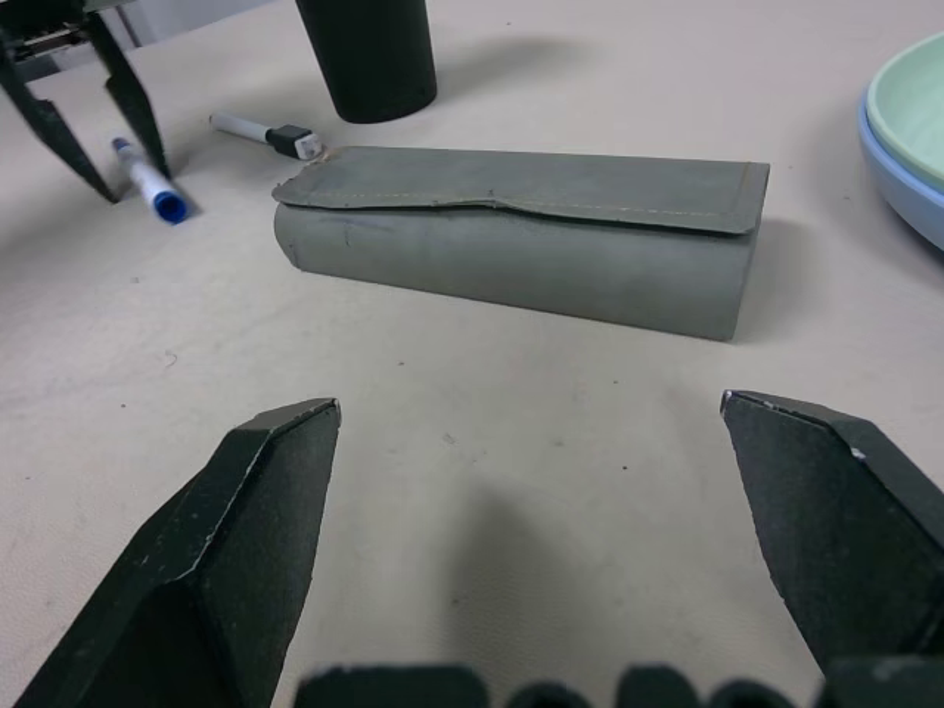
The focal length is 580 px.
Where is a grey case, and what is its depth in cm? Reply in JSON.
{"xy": [516, 221], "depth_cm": 16.0}
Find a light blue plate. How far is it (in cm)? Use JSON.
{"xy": [891, 170], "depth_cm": 14.6}
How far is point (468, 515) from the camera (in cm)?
12.9
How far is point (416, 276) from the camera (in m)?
0.186
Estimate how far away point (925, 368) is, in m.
0.137
